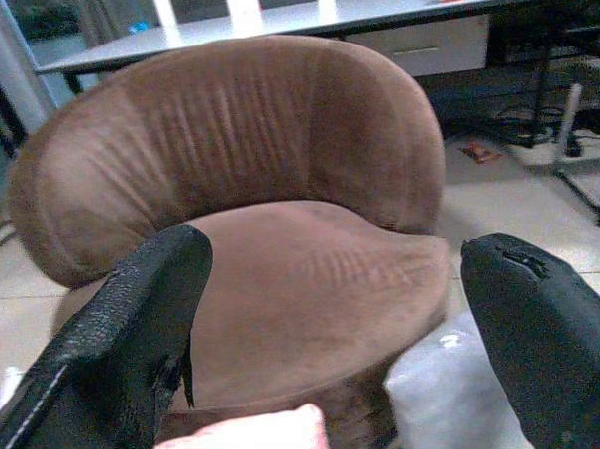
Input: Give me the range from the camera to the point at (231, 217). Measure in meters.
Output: About 0.930 m.
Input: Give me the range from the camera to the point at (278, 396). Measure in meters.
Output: About 0.556 m.
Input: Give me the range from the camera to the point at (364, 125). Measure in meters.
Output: About 0.769 m.
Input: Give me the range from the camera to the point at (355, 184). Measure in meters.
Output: About 0.826 m.
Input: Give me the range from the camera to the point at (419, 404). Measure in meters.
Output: About 0.537 m.
